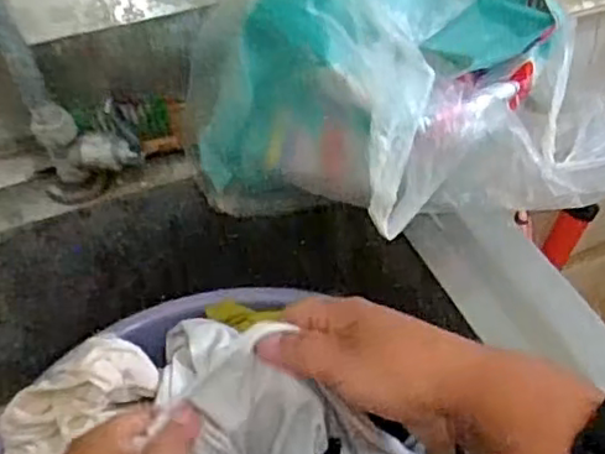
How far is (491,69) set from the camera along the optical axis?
565 mm

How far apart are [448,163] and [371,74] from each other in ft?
0.276

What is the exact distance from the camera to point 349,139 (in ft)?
1.785

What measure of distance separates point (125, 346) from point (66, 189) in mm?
151

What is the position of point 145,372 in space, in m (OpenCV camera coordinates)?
(-0.101, 0.097, 0.516)

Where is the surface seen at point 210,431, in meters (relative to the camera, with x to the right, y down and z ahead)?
(-0.047, 0.109, 0.413)

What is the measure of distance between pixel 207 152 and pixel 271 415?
238 mm

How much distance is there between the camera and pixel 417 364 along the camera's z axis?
1.208 ft

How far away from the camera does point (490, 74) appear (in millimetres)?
565

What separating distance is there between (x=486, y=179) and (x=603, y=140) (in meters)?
0.095

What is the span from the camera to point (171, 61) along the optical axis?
628 millimetres

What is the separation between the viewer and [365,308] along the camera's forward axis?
0.388 m

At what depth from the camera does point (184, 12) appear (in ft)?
2.069

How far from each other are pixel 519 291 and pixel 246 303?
0.211m

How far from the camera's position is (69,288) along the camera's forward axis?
2.124 feet

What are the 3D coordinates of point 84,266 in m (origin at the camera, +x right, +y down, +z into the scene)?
(-0.173, 0.033, 0.642)

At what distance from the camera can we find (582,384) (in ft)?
1.127
